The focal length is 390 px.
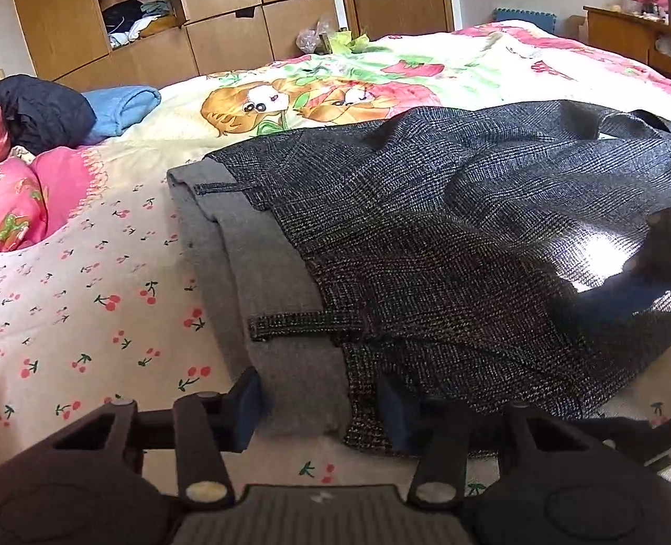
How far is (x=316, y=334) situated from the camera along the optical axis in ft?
0.535

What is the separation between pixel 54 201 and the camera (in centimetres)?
41.7

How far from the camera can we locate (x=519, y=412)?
8.6 centimetres

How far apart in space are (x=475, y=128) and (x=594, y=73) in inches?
22.11

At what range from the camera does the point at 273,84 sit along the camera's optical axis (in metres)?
0.588

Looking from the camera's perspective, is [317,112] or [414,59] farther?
[414,59]

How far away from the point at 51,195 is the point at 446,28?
3120 mm

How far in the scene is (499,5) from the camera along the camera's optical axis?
6.991 feet

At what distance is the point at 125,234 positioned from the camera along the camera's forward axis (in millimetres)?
308

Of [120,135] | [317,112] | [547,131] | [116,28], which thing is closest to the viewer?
[547,131]

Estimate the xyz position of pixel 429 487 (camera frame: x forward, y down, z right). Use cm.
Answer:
(6.0, 3.8, 1.7)

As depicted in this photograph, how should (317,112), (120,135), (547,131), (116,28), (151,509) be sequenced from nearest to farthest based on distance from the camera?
(151,509) → (547,131) → (317,112) → (120,135) → (116,28)

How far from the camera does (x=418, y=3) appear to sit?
239.7 centimetres

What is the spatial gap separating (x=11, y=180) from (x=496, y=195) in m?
0.654

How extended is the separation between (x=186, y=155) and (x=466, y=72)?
445 mm

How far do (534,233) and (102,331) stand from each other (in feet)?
0.893

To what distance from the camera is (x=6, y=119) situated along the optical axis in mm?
502

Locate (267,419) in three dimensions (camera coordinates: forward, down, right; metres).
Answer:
(0.143, 0.057, -0.026)

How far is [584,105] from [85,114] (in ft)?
2.594

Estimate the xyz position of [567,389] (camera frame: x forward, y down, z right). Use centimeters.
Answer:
(14.3, 5.0, 10.2)

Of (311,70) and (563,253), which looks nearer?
(563,253)

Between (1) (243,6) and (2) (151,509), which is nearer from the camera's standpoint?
(2) (151,509)

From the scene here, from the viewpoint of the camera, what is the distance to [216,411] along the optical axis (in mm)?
96
